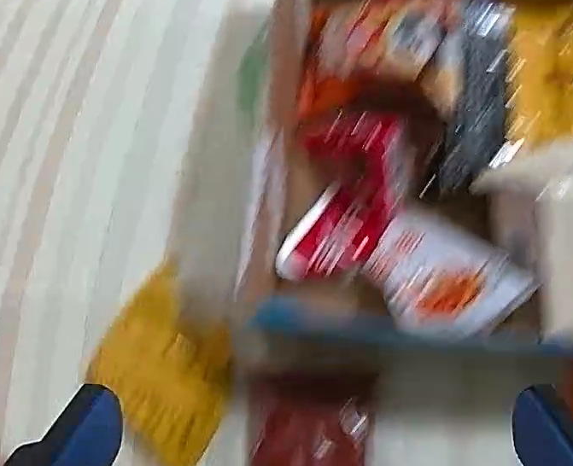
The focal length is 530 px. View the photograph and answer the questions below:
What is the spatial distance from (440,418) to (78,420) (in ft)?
0.648

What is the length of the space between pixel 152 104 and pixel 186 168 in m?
0.052

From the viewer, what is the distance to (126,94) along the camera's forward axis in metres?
0.309

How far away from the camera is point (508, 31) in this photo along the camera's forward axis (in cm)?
27.1

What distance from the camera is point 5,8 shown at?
344 mm

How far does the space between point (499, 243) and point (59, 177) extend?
249 mm

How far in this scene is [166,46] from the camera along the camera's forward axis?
0.322 metres

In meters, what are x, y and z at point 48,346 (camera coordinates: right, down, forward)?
(-0.128, 0.060, 0.255)

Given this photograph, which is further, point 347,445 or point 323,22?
point 323,22

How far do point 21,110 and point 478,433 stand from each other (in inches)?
13.17

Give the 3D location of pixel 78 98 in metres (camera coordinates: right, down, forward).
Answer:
(-0.134, -0.086, 0.310)

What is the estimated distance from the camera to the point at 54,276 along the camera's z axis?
0.269m

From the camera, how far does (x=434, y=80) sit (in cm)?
26.5

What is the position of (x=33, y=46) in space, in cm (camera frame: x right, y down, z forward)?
(-18.3, -13.3, 32.8)

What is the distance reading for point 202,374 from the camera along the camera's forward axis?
24.3 centimetres

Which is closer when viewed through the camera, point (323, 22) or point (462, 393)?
point (462, 393)

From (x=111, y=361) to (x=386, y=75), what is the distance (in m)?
0.209

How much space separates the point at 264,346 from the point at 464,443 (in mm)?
112

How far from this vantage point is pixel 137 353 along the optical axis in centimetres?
24.2

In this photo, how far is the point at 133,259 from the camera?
272 mm
